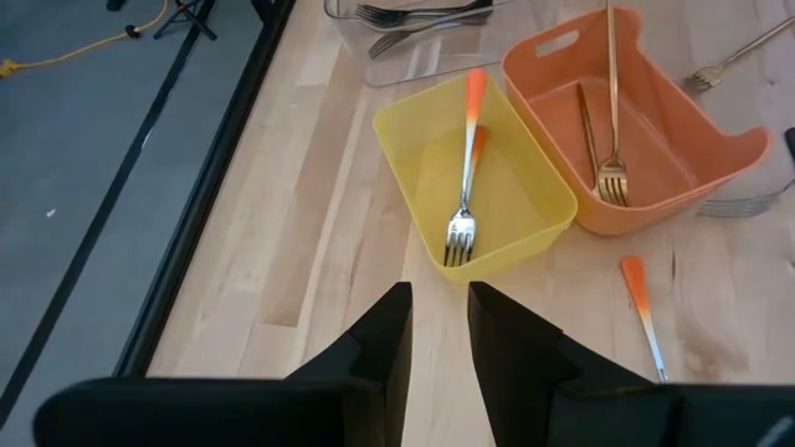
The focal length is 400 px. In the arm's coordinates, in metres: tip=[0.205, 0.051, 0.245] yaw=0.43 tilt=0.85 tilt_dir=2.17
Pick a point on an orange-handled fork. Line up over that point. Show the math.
Orange-handled fork: pixel (460, 242)
Where the gripper would land: (471, 394)
Offset right in the image ≈ 0.000 m
Offset up in the image ≈ 0.130 m
Image right, in the arm's axes = (cos(yaw), sin(yaw)) = (cos(0.43), sin(0.43)) = (0.909, 0.417)
Image up, in the arm's axes = (-sin(yaw), cos(yaw)) = (-0.417, 0.909)
Move = offset right · image right + offset up · image up = 0.000 · (0.909, 0.417) + 0.130 · (-0.417, 0.909) = (-0.054, 0.118) m
Target = tip + move = (0.205, 0.051) + (-0.054, 0.118) = (0.151, 0.169) m
Distance to move = √((-0.054)² + 0.118²) = 0.130 m
Lined up already (within 0.02 m)? 0.130 ≥ 0.02, so no
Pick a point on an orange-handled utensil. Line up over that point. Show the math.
Orange-handled utensil: pixel (630, 262)
Where the gripper would land: (471, 394)
Offset right in the image ≈ 0.146 m
Offset up in the image ≈ 0.106 m
Image right, in the arm's axes = (cos(yaw), sin(yaw)) = (cos(0.43), sin(0.43)) = (0.909, 0.417)
Image up, in the arm's axes = (-sin(yaw), cos(yaw)) = (-0.417, 0.909)
Move = offset right · image right + offset up · image up = 0.146 · (0.909, 0.417) + 0.106 · (-0.417, 0.909) = (0.089, 0.157) m
Target = tip + move = (0.205, 0.051) + (0.089, 0.157) = (0.294, 0.208) m
Distance to move = √(0.089² + 0.157²) = 0.180 m
Lined up already (within 0.02 m)? 0.180 ≥ 0.02, so no
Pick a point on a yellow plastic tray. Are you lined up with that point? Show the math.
Yellow plastic tray: pixel (523, 203)
Where the gripper would land: (471, 394)
Offset right in the image ≈ 0.064 m
Offset up in the image ≈ 0.176 m
Image right, in the arm's axes = (cos(yaw), sin(yaw)) = (cos(0.43), sin(0.43)) = (0.909, 0.417)
Image up, in the arm's axes = (-sin(yaw), cos(yaw)) = (-0.417, 0.909)
Move = offset right · image right + offset up · image up = 0.064 · (0.909, 0.417) + 0.176 · (-0.417, 0.909) = (-0.015, 0.187) m
Target = tip + move = (0.205, 0.051) + (-0.015, 0.187) = (0.190, 0.238) m
Distance to move = √((-0.015)² + 0.187²) = 0.188 m
Lined up (within 0.02 m)? 0.188 ≥ 0.02, so no
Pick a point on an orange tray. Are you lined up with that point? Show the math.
Orange tray: pixel (683, 159)
Where the gripper would land: (471, 394)
Offset right in the image ≈ 0.216 m
Offset up in the image ≈ 0.202 m
Image right, in the arm's axes = (cos(yaw), sin(yaw)) = (cos(0.43), sin(0.43)) = (0.909, 0.417)
Image up, in the arm's axes = (-sin(yaw), cos(yaw)) = (-0.417, 0.909)
Move = offset right · image right + offset up · image up = 0.216 · (0.909, 0.417) + 0.202 · (-0.417, 0.909) = (0.112, 0.274) m
Target = tip + move = (0.205, 0.051) + (0.112, 0.274) = (0.317, 0.325) m
Distance to move = √(0.112² + 0.274²) = 0.296 m
Lined up (within 0.02 m)? 0.296 ≥ 0.02, so no
